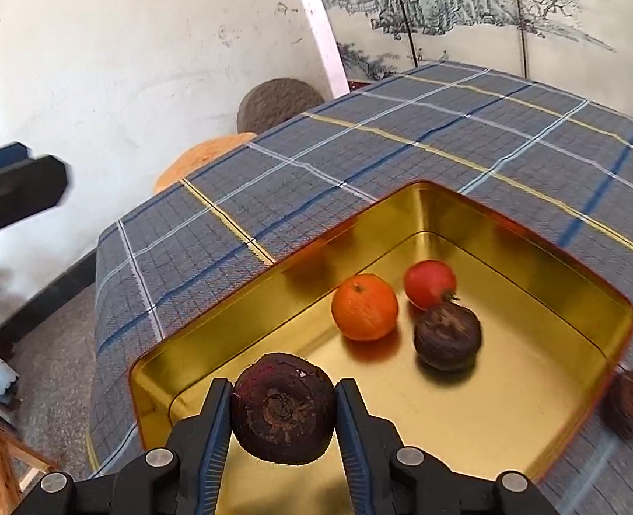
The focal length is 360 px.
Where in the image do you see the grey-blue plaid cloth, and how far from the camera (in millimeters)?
(489, 146), 352 millimeters

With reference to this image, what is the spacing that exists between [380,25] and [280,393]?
159.8 centimetres

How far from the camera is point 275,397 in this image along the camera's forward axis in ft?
0.329

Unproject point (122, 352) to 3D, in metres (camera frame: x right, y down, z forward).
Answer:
(-0.162, 0.077, 0.261)

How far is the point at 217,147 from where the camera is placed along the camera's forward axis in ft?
3.266

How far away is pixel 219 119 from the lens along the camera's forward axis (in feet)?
5.140

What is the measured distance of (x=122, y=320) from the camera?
29.2 centimetres

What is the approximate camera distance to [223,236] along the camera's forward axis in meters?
0.344

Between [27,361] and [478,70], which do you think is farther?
[27,361]

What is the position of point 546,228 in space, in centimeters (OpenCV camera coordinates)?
(18.4, -2.8, 24.5)

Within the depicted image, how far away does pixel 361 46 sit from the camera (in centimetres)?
145.8

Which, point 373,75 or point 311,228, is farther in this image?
point 373,75

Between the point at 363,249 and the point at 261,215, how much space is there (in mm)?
142

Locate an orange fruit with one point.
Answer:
[365,308]

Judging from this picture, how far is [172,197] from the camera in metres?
0.448

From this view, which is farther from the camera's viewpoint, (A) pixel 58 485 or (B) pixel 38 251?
(B) pixel 38 251

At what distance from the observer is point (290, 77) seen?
1.656m

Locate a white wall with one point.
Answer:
(52, 47)

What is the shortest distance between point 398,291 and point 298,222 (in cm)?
12.6

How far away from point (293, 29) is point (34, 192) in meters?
1.815
